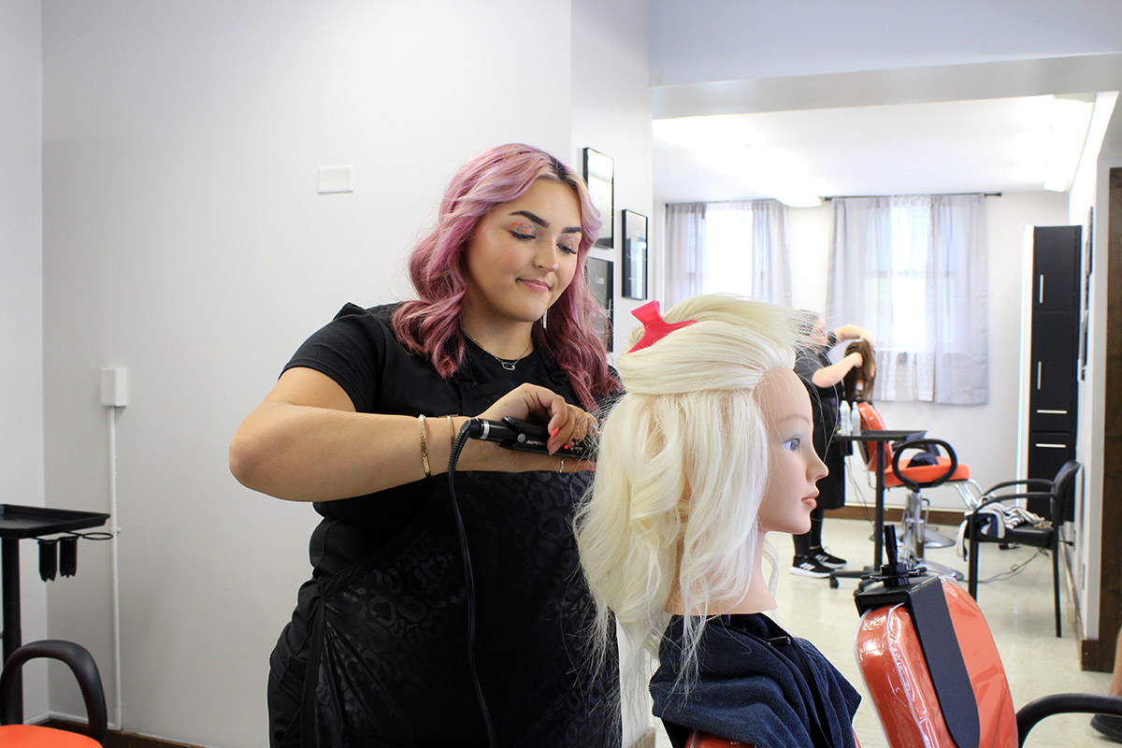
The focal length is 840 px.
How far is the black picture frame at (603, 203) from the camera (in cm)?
245.5
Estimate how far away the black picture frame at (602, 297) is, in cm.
250.2
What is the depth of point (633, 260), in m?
2.75
